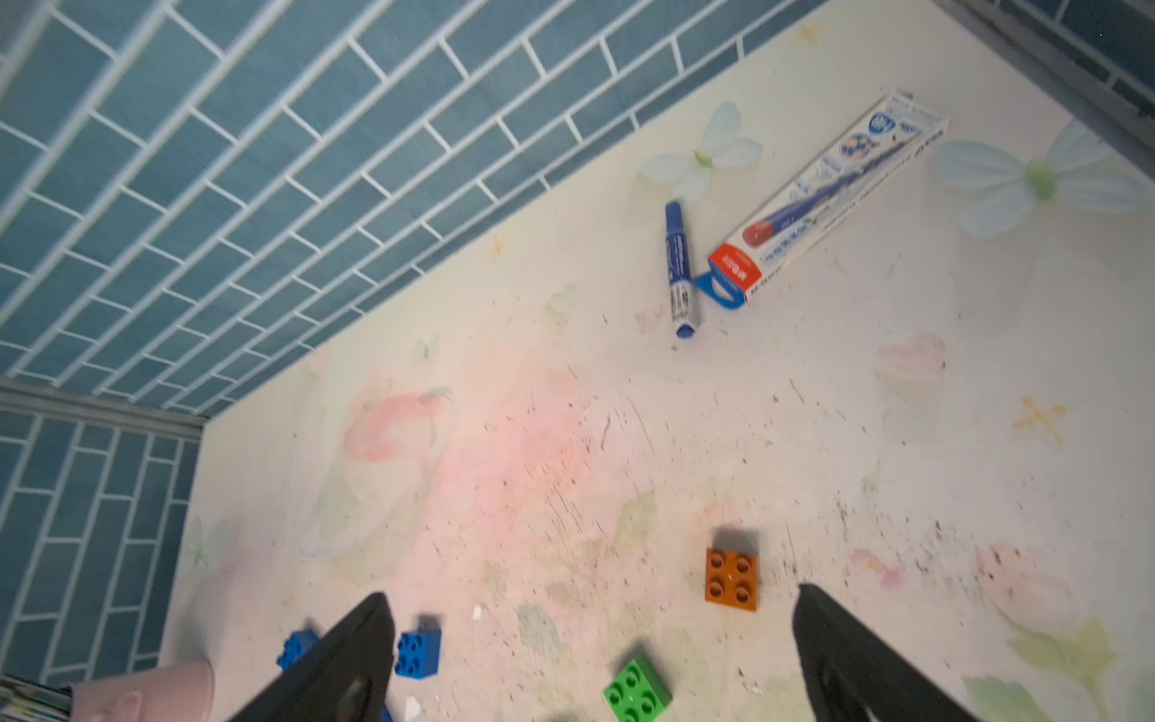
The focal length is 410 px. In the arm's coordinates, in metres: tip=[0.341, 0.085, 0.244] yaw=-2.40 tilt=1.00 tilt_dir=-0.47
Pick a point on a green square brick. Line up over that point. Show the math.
Green square brick: at (639, 698)
Where the gripper would land: (742, 590)
Error right in the image ≈ -0.074 m
Error up in the image ≈ -0.061 m
Image right, in the arm's axes = (cos(yaw), sin(yaw)) = (cos(-2.40), sin(-2.40)) = (-0.737, -0.675)
Image up, in the arm's axes = (-sin(yaw), cos(yaw)) = (0.675, -0.737)
Move = error right * image right + error up * image up = -0.074 * (-0.737, -0.675) + (-0.061) * (0.675, -0.737) = (0.013, 0.095) m
Goal = tip + move = (0.341, 0.085) + (0.013, 0.095) = (0.354, 0.180) m
Distance to move = sqrt(0.013^2 + 0.095^2) = 0.096 m
Lined up before the move (within 0.02 m)? 0.096 >= 0.02, so no
